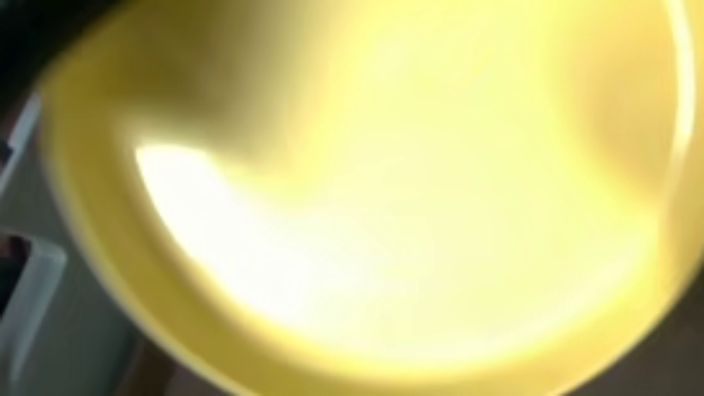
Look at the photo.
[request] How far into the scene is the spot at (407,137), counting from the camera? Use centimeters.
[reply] Seen from the camera, the spot at (407,137) lies at a depth of 22.9 centimeters.
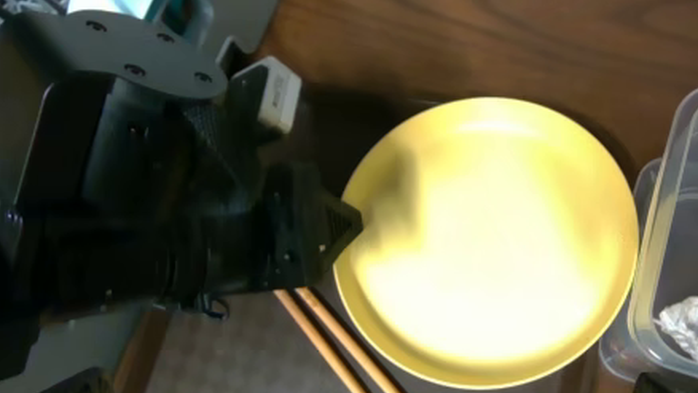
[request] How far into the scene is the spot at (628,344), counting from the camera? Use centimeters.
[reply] Seen from the camera, the spot at (628,344) lies at a depth of 28.2 centimeters.
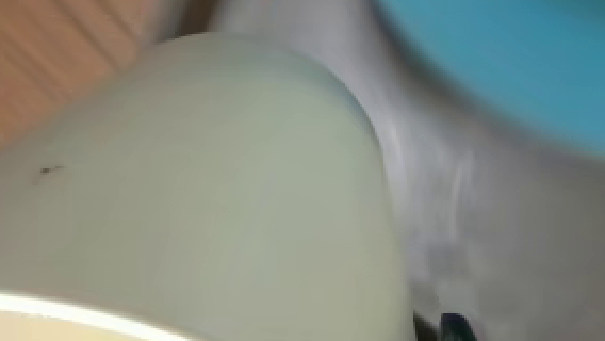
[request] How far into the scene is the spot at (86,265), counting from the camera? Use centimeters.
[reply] Seen from the camera, the spot at (86,265) lies at a depth of 6.9 centimeters.
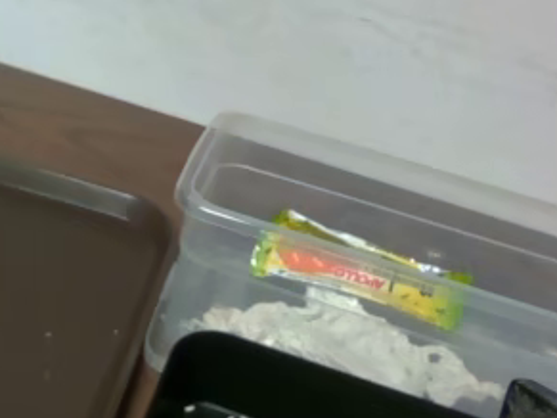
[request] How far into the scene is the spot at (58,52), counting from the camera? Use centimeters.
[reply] Seen from the camera, the spot at (58,52) lies at a depth of 61.4 centimeters.
